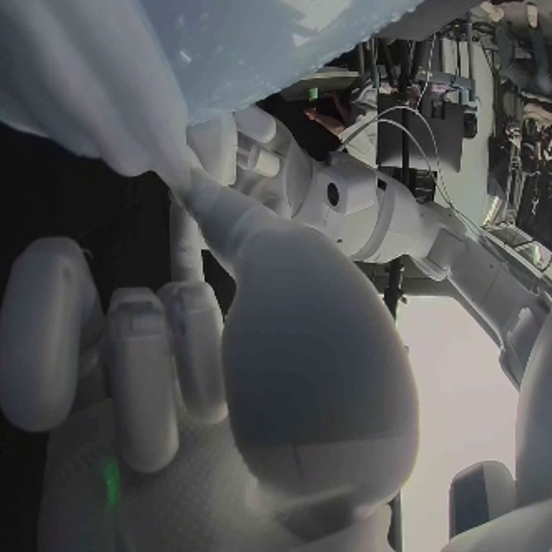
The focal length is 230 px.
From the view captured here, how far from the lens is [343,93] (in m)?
1.62

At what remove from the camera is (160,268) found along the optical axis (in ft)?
2.89

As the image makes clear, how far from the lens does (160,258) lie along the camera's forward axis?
87.9cm

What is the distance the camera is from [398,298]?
64.3cm
